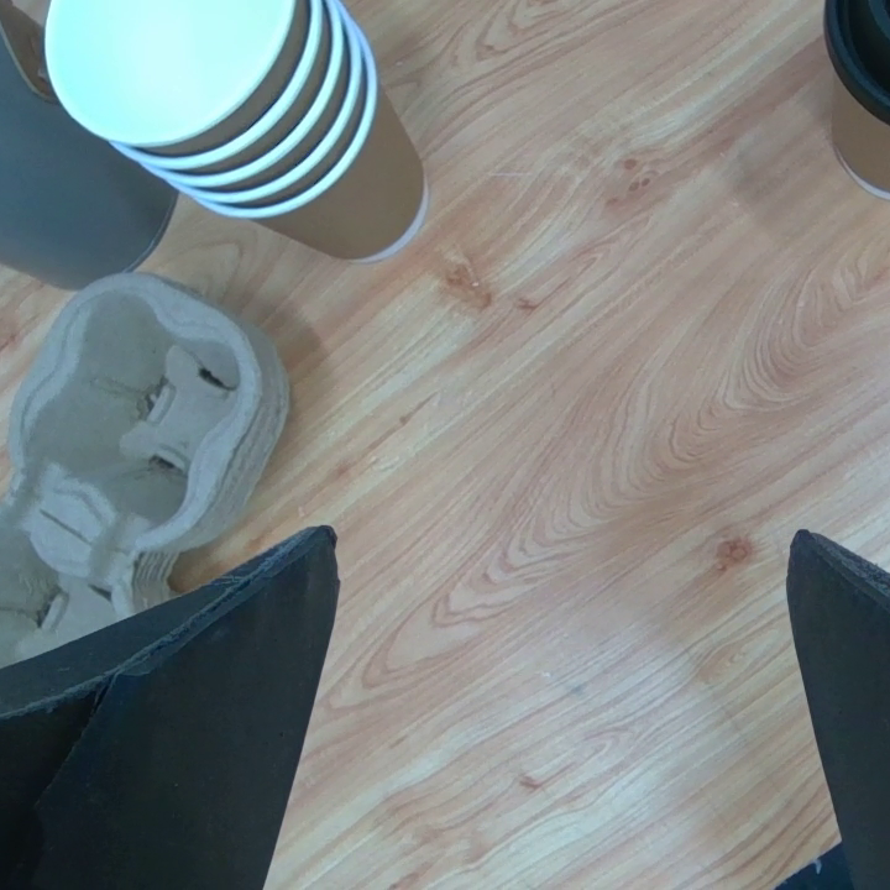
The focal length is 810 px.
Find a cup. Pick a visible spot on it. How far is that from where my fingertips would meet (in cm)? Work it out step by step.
Where the fingertips would meet: at (561, 555), depth ≈ 14.9 cm
Cup: at (172, 69), depth ≈ 23.2 cm
Ahead = object depth - fingertip depth = 23.2 - 14.9 = 8.3 cm
Right of the fingertips ≈ -11.4 cm
Down from the fingertips ≈ -13.1 cm
Total distance = √(ahead² + right² + down²) = √(8.3² + (-11.4)² + (-13.1)²) = 19.2 cm
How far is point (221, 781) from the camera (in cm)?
9.9
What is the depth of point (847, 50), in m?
0.256
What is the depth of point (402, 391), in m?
0.372
